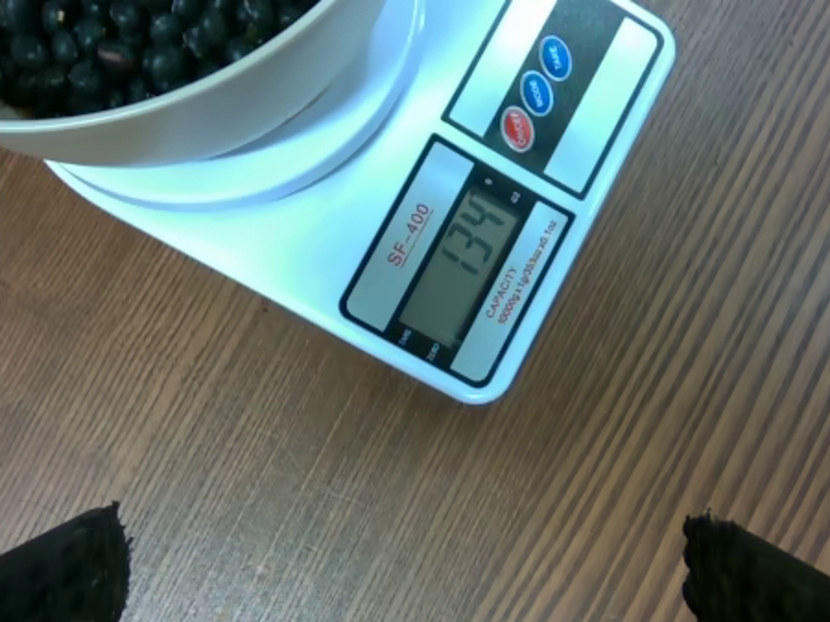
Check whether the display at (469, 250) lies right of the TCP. yes
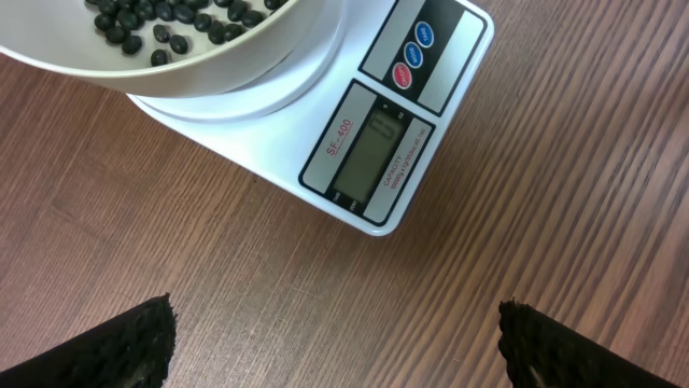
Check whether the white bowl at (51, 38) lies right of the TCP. no
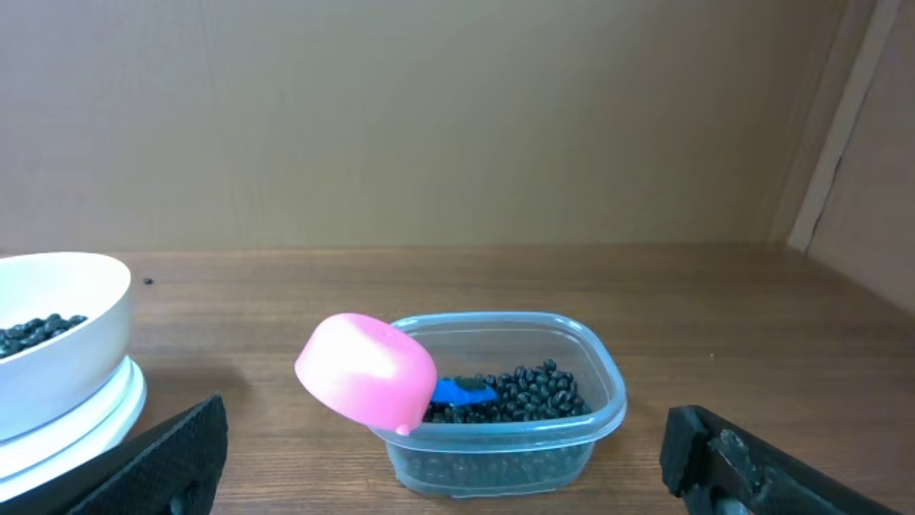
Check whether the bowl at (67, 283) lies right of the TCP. no
